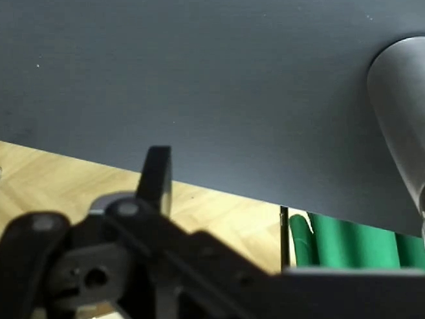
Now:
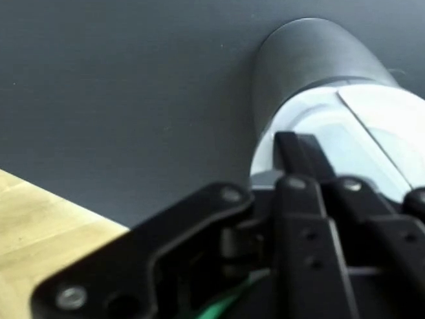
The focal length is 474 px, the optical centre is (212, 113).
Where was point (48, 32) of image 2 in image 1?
[193, 82]
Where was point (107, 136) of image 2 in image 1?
[251, 146]
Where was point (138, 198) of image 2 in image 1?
[283, 184]
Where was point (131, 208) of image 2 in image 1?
[278, 191]
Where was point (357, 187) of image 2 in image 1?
on the gripper
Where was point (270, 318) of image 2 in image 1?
on the gripper
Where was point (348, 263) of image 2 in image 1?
on the gripper
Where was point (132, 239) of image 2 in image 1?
on the gripper
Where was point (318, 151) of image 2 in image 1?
on the gripper
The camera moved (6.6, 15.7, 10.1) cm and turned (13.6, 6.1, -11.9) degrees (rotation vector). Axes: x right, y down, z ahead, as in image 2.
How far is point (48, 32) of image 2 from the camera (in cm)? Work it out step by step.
Match in image 1: (193, 82)
Lens distortion: small
Corrected for the turn = (193, 82) rotated by (-13.6, -6.1, 11.9) degrees = (137, 186)
Shift in y = 186 − 32 = 154 px
Pixels from centre = 186 − 113 = 73 px
Depth = (focal length × move down − pixels from centre × move ahead) / shift = (474 × 15.7 − 73 × 10.1) / 154 = (7441.8 − 737.3) / 154 = 6704.5 / 154 = 43.5 cm
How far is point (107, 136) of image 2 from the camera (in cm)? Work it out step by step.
Match in image 1: (251, 146)
Lens distortion: small
Corrected for the turn = (251, 146) rotated by (-13.6, -6.1, 11.9) degrees = (181, 265)
Shift in y = 265 − 136 = 129 px
Pixels from centre = 265 − 113 = 152 px
Depth = (focal length × move down − pixels from centre × move ahead) / shift = (474 × 15.7 − 152 × 10.1) / 129 = (7441.8 − 1535.2) / 129 = 5906.6 / 129 = 45.8 cm
